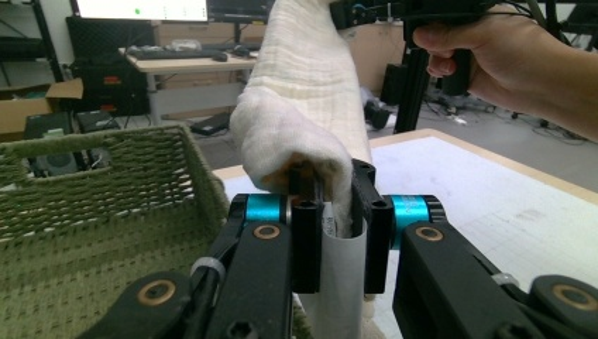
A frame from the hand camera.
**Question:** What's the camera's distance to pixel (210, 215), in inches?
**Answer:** Roughly 13.1 in from the viewpoint.

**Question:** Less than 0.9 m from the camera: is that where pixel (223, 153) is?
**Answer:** nope

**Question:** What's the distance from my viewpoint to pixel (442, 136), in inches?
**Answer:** 30.3 in from the camera.

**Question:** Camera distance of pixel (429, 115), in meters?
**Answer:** It's 3.172 m away.

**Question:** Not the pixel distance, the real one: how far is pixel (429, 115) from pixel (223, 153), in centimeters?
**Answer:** My estimate is 220.3 cm.

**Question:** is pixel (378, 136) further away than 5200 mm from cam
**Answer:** nope

